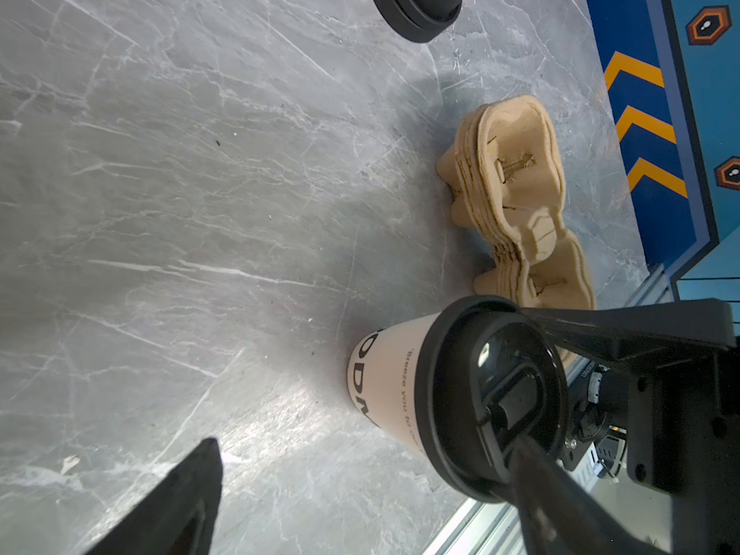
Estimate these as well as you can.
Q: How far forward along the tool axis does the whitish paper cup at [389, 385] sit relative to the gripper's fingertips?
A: It's 7.4 cm.
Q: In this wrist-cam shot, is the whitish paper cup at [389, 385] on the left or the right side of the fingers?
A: Easy: right.
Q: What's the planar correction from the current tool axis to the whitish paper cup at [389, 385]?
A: Go 1.0 cm to the right and 5.1 cm down.
